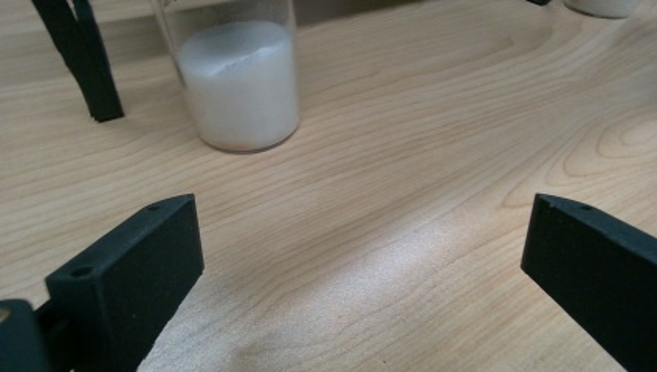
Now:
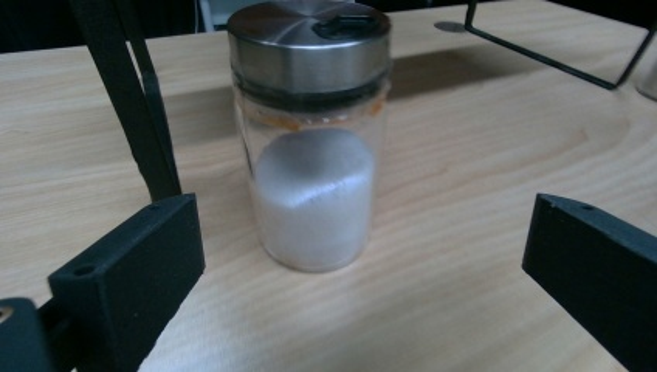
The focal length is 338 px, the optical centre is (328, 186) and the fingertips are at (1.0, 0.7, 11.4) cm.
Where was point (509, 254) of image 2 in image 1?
[426, 132]
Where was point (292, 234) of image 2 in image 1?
[217, 108]
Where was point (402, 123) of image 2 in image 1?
[339, 37]
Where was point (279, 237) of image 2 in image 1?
[207, 116]
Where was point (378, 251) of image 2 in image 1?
[307, 135]
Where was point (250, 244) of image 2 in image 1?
[187, 136]
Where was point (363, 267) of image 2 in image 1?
[292, 147]
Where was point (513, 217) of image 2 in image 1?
[435, 105]
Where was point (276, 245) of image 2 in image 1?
[207, 126]
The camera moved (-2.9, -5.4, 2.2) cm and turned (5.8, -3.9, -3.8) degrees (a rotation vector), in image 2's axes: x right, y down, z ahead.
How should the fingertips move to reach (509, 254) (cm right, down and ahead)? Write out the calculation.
In image 1: (426, 132)
Lens distortion: small
Without the rotation = (426, 132) rotated by (-5.8, 3.9, 3.8) degrees = (453, 173)
Disparity in y = 173 − 254 = -81 px
Pixels from centre = 173 − 186 = -13 px
Depth = (focal length × move down − pixels from centre × move ahead) ÷ disparity = (338 × (-5.4) − (-13) × 2.2) ÷ (-81) = (-1825.2 − (-28.6)) ÷ (-81) = -1796.6 ÷ (-81) = 22.2 cm
Right of the camera = (x − centre x) × depth ÷ focal length = (509 − 328) × 22.2 ÷ 338 = 11.9 cm
Down from the camera = (y − centre y) × depth ÷ focal length = (254 − 186) × 22.2 ÷ 338 = 4.5 cm
From the fingertips = (right, down, depth) − fingertips = (11.9, 4.5, 22.2) − (1.0, 0.7, 11.4) = (10.9, 3.8, 10.8) cm
If I closed now, would that point be between the fingertips? no
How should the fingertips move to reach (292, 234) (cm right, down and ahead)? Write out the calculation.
In image 1: (217, 108)
Lens distortion: small
Without the rotation = (217, 108) rotated by (-5.8, 3.9, 3.8) degrees = (248, 138)
Disparity in y = 138 − 234 = -96 px
Pixels from centre = 138 − 186 = -48 px
Depth = (focal length × move down − pixels from centre × move ahead) ÷ disparity = (338 × (-5.4) − (-48) × 2.2) ÷ (-96) = (-1825.2 − (-105.6)) ÷ (-96) = -1719.6 ÷ (-96) = 17.9 cm
Right of the camera = (x − centre x) × depth ÷ focal length = (292 − 328) × 17.9 ÷ 338 = -1.9 cm
Down from the camera = (y − centre y) × depth ÷ focal length = (234 − 186) × 17.9 ÷ 338 = 2.5 cm
From the fingertips = (right, down, depth) − fingertips = (-1.9, 2.5, 17.9) − (1.0, 0.7, 11.4) = (-2.9, 1.8, 6.5) cm
If I closed now, would that point be between the fingertips? no
